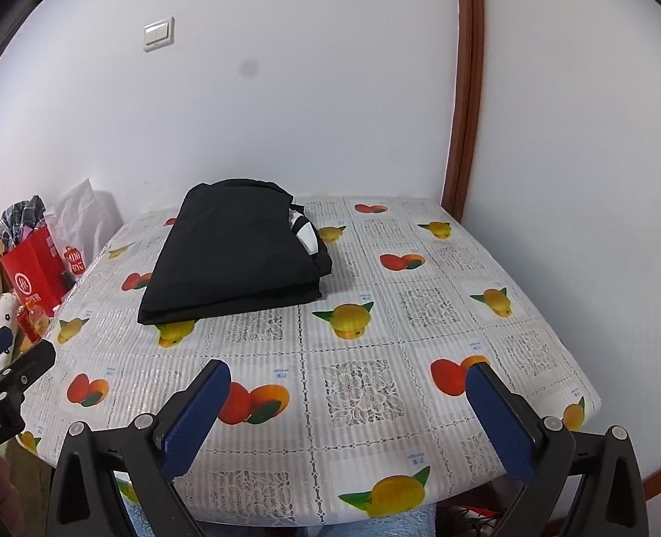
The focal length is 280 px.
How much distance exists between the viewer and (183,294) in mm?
362

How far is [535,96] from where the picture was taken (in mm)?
409

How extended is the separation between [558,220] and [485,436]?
1.477 feet

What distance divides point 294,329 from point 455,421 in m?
0.233

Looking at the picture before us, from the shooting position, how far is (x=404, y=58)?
548 mm

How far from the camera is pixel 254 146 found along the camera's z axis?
2.180 ft

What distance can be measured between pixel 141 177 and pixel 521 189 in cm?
95.2

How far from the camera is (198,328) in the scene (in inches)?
14.19

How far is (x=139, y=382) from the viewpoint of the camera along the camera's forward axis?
0.274 m

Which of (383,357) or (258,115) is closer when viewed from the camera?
(383,357)

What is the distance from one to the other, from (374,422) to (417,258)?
334 millimetres

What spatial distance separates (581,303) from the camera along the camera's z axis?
0.370 metres

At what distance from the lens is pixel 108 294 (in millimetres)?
413

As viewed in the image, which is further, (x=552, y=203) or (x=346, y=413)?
(x=552, y=203)

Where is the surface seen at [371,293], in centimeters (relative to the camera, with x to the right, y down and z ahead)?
(6.4, 3.8, 42.8)

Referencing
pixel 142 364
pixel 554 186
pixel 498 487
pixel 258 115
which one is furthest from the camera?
pixel 258 115

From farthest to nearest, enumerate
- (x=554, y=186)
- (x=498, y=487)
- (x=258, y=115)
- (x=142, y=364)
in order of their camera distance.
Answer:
1. (x=258, y=115)
2. (x=554, y=186)
3. (x=142, y=364)
4. (x=498, y=487)

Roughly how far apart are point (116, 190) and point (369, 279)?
71.0cm

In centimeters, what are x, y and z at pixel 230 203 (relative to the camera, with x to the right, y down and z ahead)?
(-21.5, -14.0, 56.1)

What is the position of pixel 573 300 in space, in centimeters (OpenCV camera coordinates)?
(47.4, 5.7, 38.8)

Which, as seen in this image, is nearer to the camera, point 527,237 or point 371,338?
point 371,338

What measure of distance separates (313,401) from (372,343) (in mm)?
110

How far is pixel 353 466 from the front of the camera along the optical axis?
0.218 meters
